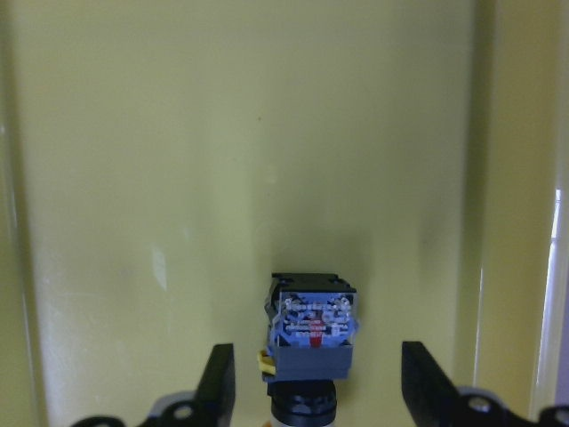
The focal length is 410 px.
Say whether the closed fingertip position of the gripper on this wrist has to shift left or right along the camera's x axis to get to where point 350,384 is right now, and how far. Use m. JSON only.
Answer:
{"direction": "right", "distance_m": 0.021}

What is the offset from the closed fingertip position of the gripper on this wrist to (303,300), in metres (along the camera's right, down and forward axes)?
(-0.005, -0.022, 0.008)

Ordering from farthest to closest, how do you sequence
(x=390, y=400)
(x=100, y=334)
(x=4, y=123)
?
(x=390, y=400) → (x=100, y=334) → (x=4, y=123)

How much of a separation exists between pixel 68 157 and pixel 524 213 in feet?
0.65

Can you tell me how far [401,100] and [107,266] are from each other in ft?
0.50

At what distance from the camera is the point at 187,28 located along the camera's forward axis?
0.17m

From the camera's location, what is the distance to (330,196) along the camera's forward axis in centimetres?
19.2

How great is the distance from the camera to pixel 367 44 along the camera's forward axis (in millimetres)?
185

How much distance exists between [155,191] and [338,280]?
0.09 m

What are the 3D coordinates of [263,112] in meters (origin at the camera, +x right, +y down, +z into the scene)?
(-0.010, -0.045, 0.183)

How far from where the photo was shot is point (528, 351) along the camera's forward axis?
0.623 ft

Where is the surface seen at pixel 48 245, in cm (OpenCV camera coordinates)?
(-10.2, 1.4, 17.6)

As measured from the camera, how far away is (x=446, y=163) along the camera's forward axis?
0.650 ft

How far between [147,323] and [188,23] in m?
0.13

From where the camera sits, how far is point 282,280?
0.18 meters

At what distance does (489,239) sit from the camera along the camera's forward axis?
199mm

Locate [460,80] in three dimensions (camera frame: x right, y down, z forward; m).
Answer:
(0.081, -0.062, 0.193)

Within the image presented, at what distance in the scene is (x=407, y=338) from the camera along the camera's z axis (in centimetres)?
20.9

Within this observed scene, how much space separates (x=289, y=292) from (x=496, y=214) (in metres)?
0.11

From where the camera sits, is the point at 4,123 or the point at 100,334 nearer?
the point at 4,123

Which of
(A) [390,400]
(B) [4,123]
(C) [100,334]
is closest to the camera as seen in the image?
(B) [4,123]

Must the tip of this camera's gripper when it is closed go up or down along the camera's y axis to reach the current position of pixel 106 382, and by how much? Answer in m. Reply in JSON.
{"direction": "down", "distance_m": 0.020}

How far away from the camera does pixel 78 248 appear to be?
179mm

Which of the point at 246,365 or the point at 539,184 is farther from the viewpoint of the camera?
the point at 246,365

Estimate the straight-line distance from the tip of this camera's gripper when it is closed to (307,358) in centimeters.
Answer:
1.1

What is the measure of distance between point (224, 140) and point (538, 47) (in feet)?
0.46

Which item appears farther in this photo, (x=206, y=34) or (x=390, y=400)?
(x=390, y=400)
